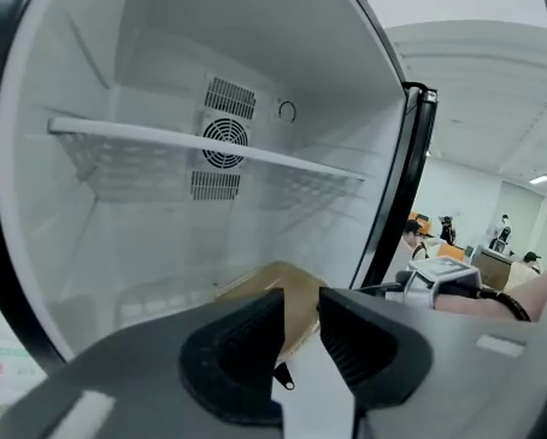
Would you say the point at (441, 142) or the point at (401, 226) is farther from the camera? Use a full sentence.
Of the two, the point at (441, 142) and the point at (401, 226), the farther is the point at (441, 142).
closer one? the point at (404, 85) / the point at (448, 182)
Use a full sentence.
Between the point at (404, 85) and the point at (448, 182), the lens is nearest to the point at (404, 85).
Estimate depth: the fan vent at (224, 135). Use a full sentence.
The z-distance from the camera to the fan vent at (224, 135) is 0.273m.
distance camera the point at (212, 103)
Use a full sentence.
In this image, the depth of the point at (212, 103) is roughly 0.247m.
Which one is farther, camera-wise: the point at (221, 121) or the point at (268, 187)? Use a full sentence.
Of the point at (221, 121) and the point at (268, 187), the one farther from the camera is the point at (268, 187).
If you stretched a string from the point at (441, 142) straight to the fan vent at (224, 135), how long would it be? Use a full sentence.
Going straight from the point at (441, 142) to the fan vent at (224, 135) covers 5.464m.
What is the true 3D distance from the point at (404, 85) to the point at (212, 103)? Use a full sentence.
Measured point to point, the point at (404, 85) and the point at (212, 103) are 0.310m apart.
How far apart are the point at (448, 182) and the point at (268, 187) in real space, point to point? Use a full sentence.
Measured point to point, the point at (448, 182) and the point at (268, 187) are 6.444m apart.
